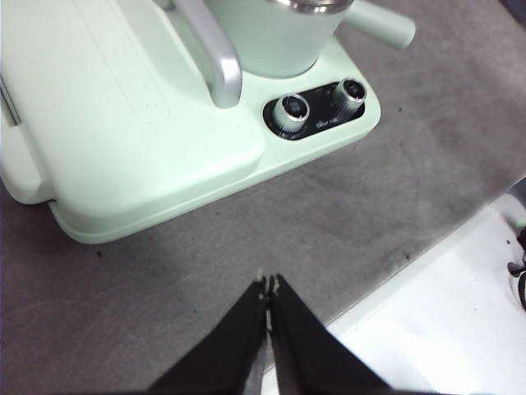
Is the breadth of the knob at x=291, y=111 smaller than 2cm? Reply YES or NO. NO
